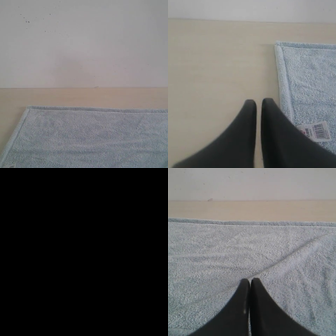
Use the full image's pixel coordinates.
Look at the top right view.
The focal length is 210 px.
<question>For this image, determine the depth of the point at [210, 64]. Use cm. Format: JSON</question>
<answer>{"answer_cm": 47.2}</answer>
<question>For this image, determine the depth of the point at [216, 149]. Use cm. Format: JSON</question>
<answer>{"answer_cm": 6.9}</answer>
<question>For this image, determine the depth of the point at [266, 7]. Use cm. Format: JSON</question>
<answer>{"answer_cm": 63.9}</answer>
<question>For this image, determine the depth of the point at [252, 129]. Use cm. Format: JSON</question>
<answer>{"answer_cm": 8.6}</answer>
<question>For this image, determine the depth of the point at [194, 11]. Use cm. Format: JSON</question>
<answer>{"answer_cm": 65.0}</answer>
